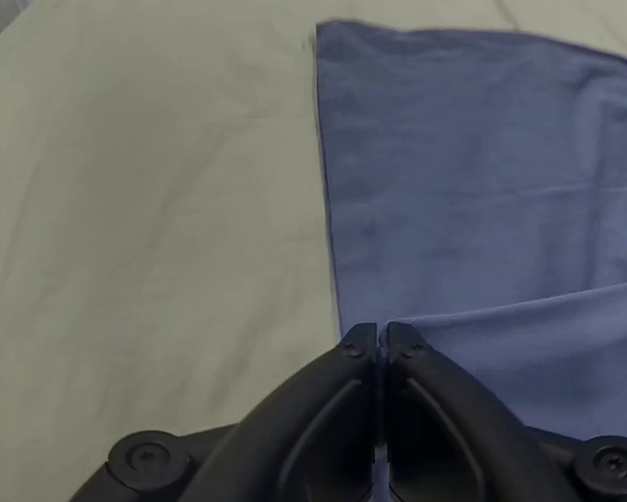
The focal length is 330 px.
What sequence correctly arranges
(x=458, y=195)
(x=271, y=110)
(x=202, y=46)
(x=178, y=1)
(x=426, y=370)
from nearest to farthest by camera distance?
1. (x=426, y=370)
2. (x=458, y=195)
3. (x=271, y=110)
4. (x=202, y=46)
5. (x=178, y=1)

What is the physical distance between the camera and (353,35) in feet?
0.770

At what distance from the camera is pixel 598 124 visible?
0.177 meters

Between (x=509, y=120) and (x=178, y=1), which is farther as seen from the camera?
(x=178, y=1)

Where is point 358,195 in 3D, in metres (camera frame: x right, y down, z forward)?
(0.024, -0.030, 0.175)

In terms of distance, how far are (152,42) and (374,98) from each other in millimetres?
229

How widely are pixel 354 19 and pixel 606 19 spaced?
41.5 cm

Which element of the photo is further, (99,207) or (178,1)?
(178,1)

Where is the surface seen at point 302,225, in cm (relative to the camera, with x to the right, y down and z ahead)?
(-0.6, -1.3, 17.3)

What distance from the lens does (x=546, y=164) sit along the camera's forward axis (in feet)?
0.560

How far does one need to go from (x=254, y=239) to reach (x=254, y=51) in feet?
0.547

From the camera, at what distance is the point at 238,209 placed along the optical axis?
0.180m

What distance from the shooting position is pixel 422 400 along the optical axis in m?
0.087

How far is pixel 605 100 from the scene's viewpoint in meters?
0.187

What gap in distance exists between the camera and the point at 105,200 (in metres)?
0.190

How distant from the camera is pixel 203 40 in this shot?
0.249m

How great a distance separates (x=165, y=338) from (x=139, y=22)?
33.3cm

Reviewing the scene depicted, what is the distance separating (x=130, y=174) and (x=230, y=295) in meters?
0.110

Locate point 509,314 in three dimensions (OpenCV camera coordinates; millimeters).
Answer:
(93, 35, 142)

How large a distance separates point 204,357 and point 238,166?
0.108m

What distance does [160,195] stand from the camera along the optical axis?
187 mm

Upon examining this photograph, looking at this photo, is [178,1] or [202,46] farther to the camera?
[178,1]

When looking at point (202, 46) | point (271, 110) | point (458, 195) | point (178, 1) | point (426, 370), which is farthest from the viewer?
point (178, 1)
